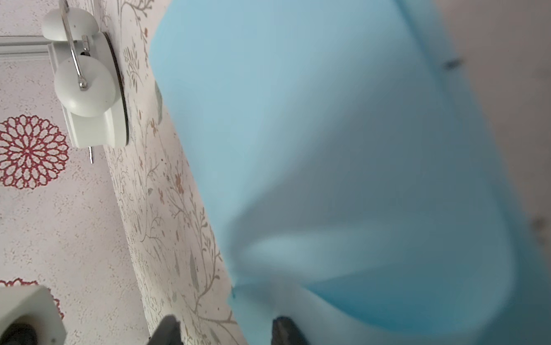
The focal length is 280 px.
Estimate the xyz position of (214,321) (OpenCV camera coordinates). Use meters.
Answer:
(-0.038, 0.085, 0.164)

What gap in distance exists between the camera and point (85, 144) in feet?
0.86

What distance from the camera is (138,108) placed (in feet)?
0.70

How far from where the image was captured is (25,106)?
1.898 feet

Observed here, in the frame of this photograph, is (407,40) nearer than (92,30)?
Yes

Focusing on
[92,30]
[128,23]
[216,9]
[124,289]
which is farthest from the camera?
[124,289]

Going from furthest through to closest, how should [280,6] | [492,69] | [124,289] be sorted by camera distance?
[124,289] → [280,6] → [492,69]

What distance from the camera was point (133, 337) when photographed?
62.9cm

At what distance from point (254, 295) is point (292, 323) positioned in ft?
0.09

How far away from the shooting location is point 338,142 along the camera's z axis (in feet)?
0.21

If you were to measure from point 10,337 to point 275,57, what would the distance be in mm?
115

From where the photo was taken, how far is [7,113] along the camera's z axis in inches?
21.93

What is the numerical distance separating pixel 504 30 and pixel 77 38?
299 mm

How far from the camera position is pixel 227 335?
0.15 m

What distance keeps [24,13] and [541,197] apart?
0.82 meters

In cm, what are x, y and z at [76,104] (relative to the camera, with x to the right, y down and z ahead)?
(-17.2, -5.5, 21.4)

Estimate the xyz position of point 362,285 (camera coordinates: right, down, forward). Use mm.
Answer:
(19, 24, 67)

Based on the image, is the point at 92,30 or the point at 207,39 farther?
the point at 92,30

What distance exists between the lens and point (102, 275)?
2.006ft

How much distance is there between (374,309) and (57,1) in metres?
0.78

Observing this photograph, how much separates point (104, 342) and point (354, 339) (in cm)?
75.0

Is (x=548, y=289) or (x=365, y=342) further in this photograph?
(x=365, y=342)

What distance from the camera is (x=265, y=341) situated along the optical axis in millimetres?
112
